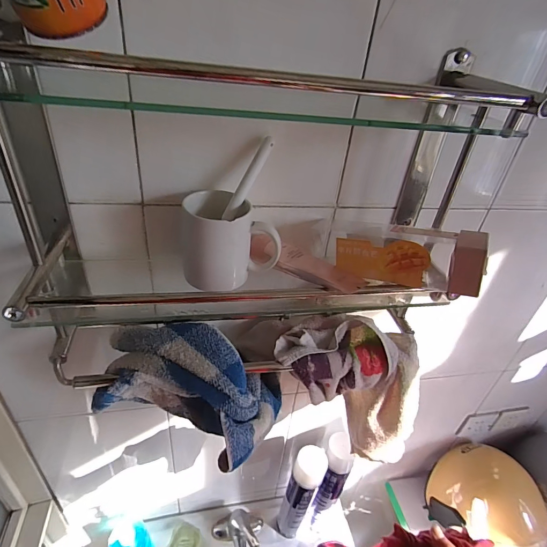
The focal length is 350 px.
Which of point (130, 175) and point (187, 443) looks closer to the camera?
point (130, 175)

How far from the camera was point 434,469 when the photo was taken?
93.4 cm

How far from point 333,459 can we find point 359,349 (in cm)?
36.0

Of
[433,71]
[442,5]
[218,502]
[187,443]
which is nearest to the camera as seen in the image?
[442,5]

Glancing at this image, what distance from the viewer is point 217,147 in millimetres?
408

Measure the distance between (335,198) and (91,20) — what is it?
316 mm

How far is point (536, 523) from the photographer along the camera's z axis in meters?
0.805

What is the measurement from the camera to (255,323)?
21.63 inches

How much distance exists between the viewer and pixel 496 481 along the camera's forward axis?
0.843 m

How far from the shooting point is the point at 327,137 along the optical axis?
0.432 metres

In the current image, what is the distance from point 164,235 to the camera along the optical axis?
455 millimetres

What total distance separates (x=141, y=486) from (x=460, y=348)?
0.830 meters

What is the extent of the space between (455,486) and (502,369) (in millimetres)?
328

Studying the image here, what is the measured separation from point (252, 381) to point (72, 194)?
1.086 ft

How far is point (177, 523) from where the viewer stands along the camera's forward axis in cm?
86.0

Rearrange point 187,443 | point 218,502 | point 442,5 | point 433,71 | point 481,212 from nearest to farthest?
point 442,5
point 433,71
point 481,212
point 187,443
point 218,502

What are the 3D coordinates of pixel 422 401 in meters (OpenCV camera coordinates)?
(0.401, 0.345, 0.941)

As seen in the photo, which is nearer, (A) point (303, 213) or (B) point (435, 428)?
(A) point (303, 213)

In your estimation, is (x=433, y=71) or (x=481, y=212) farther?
(x=481, y=212)

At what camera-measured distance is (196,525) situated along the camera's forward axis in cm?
86.7

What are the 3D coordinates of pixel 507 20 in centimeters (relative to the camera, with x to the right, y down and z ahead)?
(86.2, -93.1, 129.2)

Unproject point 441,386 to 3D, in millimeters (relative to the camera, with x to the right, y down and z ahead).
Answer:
(427, 288, 895)

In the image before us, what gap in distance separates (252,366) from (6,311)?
0.289 metres
